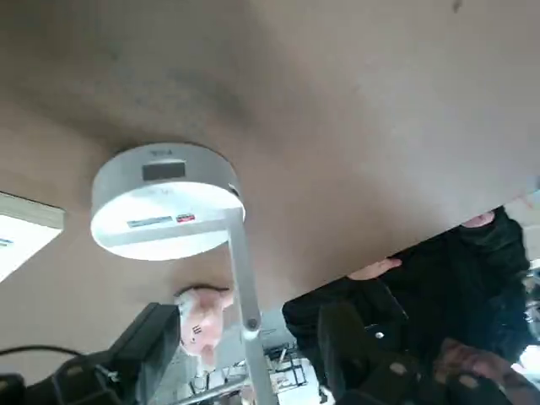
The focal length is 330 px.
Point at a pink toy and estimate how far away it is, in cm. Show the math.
Location: (201, 305)
Opposite edges: (189, 354), (208, 287)
Apparent size = √((208 − 189)² + (354 − 287)²) = 70 px
Real size ≈ 9.3 cm
Distance from the camera = focal length × real size ÷ apparent size = 330 × 9.3 ÷ 70 = 43.8 cm
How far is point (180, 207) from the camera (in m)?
0.247
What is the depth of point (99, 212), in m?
0.223
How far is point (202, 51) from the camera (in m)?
0.184
